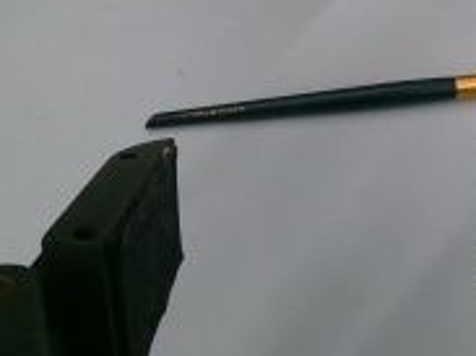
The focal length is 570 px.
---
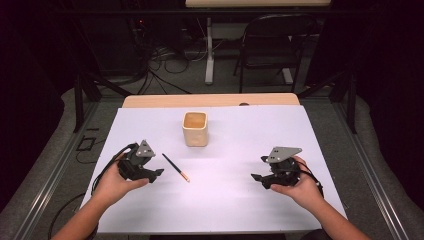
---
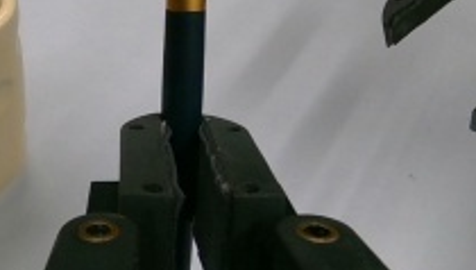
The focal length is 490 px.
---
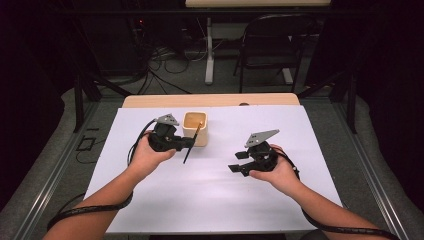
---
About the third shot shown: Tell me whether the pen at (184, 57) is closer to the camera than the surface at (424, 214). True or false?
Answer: true
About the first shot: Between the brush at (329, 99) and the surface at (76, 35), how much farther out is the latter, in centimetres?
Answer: 3.9
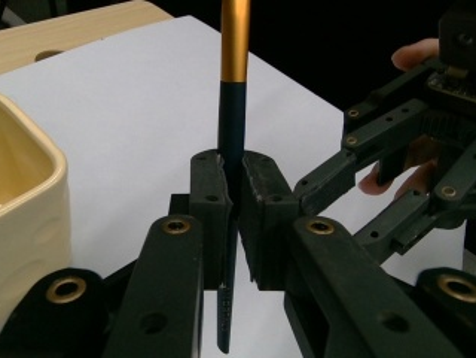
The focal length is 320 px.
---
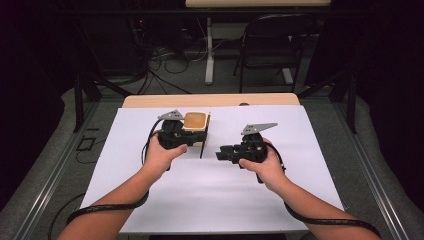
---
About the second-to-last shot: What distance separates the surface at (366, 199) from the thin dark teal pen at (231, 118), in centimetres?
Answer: 33.0
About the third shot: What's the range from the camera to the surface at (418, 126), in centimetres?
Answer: 33.8
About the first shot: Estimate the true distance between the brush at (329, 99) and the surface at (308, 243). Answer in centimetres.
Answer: 4.9
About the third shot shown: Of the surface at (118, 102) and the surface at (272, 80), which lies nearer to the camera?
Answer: surface at (118, 102)
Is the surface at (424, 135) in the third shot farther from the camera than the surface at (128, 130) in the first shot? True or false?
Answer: true
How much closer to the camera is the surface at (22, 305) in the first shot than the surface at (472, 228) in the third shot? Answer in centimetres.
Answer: 23.7
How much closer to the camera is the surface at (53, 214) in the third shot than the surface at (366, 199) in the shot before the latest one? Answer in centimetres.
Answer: 16.7
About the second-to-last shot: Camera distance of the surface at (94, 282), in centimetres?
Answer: 6.0
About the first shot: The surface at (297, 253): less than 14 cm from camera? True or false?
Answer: false
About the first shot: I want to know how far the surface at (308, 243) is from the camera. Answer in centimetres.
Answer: 18.1
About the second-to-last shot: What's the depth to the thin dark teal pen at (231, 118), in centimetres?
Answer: 10.1
